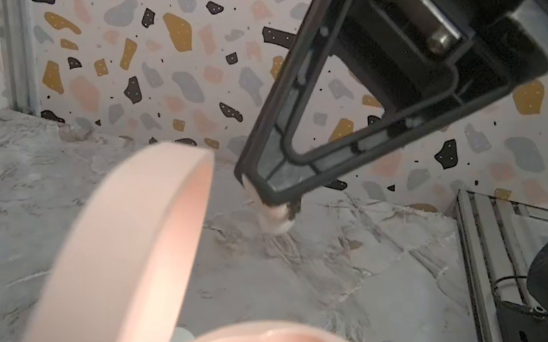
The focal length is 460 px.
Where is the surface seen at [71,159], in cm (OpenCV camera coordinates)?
(-27.7, -1.8, 63.5)

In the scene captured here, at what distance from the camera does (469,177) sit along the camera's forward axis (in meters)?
0.680

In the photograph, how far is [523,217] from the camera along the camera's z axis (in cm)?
64.5

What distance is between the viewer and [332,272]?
50.7 cm

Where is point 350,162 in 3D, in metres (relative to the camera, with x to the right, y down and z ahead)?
(0.023, -0.003, 0.141)

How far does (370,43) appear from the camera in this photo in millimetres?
162

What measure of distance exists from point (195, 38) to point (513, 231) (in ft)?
1.684

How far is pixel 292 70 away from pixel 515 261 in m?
0.521

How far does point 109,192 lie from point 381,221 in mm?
557

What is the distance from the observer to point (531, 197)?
67.1 cm

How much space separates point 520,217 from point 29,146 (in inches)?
27.11

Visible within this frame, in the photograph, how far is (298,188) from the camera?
0.460 feet

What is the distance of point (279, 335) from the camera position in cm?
8.7

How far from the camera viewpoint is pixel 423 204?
0.713 m

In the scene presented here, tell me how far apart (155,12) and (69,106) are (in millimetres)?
239

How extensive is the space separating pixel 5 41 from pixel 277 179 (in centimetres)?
77.0

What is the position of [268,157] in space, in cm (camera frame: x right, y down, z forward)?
(-0.2, -0.4, 13.9)

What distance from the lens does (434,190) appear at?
2.296ft
